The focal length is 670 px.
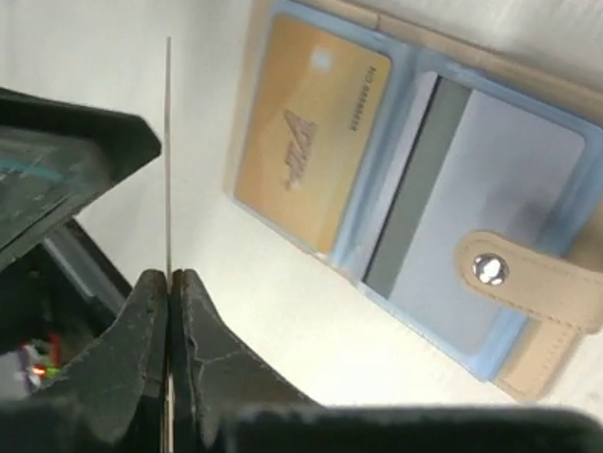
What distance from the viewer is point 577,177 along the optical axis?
20.7 centimetres

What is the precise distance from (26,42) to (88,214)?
0.398 feet

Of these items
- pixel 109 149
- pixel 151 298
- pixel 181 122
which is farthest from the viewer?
pixel 181 122

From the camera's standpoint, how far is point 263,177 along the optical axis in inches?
11.43

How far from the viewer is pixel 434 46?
0.754 feet

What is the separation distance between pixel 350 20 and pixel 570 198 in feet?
0.314

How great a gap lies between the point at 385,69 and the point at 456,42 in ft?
0.080

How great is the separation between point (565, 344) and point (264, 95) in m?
0.141

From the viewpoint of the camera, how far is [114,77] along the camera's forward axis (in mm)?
357

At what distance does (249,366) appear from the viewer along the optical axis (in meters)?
0.091

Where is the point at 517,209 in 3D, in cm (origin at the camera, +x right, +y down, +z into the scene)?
(6.5, -0.5, 22.0)

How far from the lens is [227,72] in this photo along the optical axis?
298 millimetres

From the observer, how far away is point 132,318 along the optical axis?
0.353ft

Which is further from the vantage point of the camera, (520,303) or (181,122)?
(181,122)

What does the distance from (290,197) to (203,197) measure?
0.067 m

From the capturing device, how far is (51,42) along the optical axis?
39.0 cm

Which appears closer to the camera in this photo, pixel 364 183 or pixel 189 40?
pixel 364 183

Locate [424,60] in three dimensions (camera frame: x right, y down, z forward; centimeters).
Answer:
(3.9, -5.5, 23.0)

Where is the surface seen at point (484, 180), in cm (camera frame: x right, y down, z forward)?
(5.6, -1.5, 22.5)

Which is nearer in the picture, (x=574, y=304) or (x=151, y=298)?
(x=151, y=298)

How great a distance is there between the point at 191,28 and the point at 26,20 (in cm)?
16.2

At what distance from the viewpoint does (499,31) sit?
0.219m

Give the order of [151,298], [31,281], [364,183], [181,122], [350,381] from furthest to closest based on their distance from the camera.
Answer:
[31,281] > [181,122] > [350,381] > [364,183] > [151,298]
